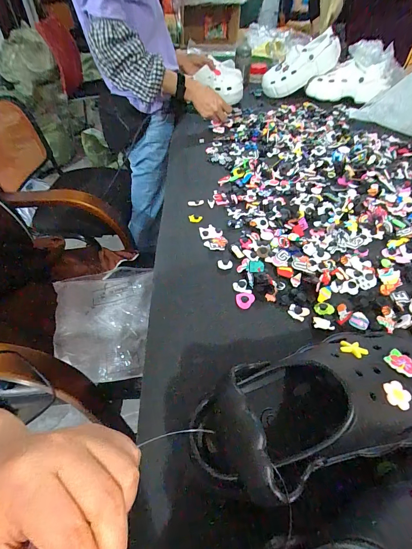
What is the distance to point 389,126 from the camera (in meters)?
0.848

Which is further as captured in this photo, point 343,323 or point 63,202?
point 63,202

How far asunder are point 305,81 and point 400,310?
980 millimetres

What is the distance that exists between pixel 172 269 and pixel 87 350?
387mm

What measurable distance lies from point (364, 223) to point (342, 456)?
1.398ft

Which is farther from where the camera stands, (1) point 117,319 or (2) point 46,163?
(2) point 46,163

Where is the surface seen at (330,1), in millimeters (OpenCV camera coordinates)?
(553, -1214, 1328)

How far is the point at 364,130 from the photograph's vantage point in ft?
2.808

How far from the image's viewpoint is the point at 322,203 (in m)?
0.606

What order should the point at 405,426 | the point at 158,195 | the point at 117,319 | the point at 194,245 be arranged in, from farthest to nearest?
the point at 158,195, the point at 117,319, the point at 194,245, the point at 405,426

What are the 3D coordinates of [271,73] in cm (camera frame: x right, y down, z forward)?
(24.0, -74.3, 110.0)

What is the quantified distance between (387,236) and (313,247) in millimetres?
143

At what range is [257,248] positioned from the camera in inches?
20.33

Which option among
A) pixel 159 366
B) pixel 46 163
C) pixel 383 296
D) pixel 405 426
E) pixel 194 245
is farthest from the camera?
pixel 46 163

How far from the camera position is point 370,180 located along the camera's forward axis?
66.7 cm

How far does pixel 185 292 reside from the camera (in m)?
0.483

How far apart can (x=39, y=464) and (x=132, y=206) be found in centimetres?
105.0

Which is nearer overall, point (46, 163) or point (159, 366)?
point (159, 366)

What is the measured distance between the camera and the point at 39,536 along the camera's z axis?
139 mm

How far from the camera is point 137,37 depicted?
720mm

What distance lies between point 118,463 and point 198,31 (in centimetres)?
232.1

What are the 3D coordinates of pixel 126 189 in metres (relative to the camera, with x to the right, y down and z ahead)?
(-0.295, -0.316, 1.106)

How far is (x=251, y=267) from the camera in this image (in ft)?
1.560
